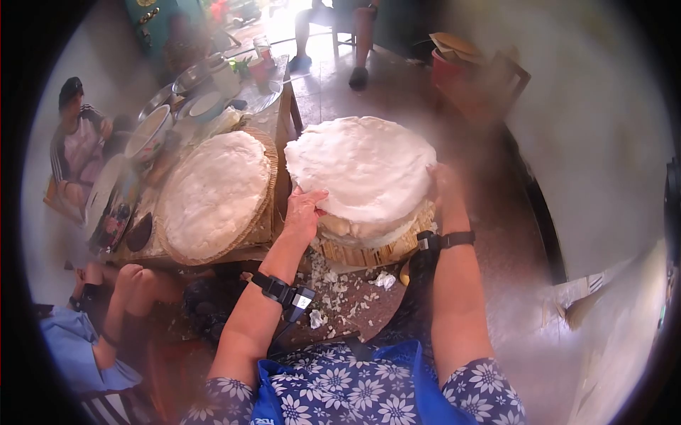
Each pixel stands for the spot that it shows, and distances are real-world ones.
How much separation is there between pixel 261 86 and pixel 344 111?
66.2cm

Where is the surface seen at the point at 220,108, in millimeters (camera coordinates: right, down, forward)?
(-438, -344, 569)

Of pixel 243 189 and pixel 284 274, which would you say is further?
pixel 243 189

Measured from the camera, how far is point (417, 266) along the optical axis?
0.456m

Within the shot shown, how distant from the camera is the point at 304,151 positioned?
0.461 m

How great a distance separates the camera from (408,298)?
42.9cm

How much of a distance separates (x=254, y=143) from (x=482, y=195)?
1007 mm

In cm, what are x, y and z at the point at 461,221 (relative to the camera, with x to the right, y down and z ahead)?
(20.9, 2.0, 37.4)

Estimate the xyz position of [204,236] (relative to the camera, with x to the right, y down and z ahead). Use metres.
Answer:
(-0.323, 0.056, 0.396)

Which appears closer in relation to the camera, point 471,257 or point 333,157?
point 471,257

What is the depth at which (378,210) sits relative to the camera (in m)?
0.445

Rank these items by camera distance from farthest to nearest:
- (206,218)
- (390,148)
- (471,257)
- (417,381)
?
(390,148), (206,218), (471,257), (417,381)

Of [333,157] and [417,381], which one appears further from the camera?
[333,157]

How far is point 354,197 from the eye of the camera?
1.477ft

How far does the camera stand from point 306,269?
84.2 centimetres

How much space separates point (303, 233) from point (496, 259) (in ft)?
3.003

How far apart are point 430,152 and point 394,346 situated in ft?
1.435

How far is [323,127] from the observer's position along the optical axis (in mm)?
543

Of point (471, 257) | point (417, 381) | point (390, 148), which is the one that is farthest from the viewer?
point (390, 148)

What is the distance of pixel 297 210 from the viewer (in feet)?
1.209

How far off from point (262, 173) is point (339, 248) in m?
0.295

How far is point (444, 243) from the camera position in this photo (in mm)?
372

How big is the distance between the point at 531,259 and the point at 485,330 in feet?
3.160
